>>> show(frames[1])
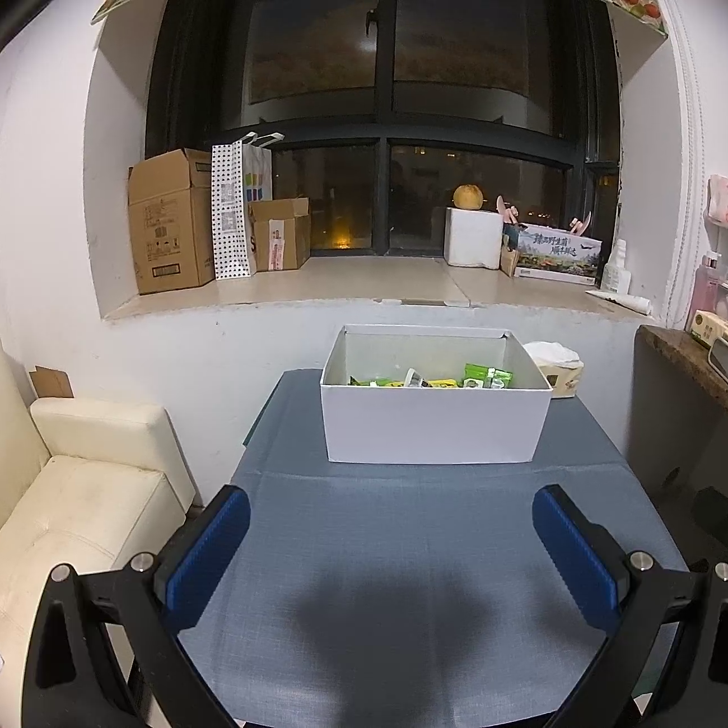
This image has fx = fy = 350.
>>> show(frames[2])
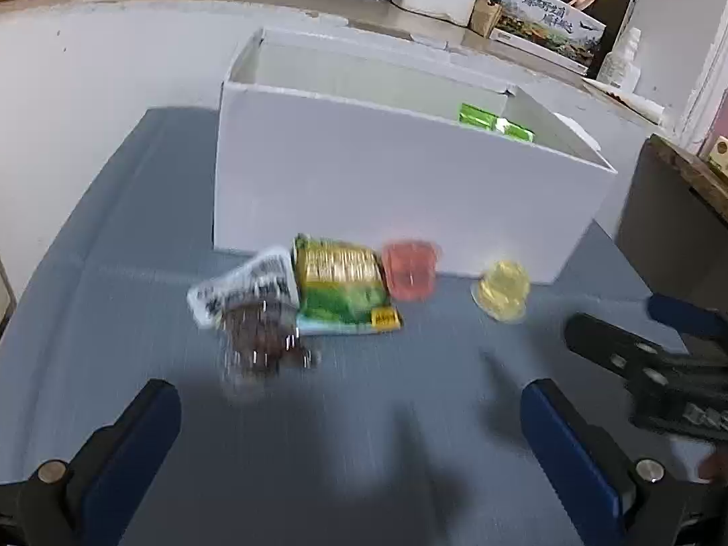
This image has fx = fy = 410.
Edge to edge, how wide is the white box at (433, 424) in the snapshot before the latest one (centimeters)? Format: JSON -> {"value_cm": 28.1}
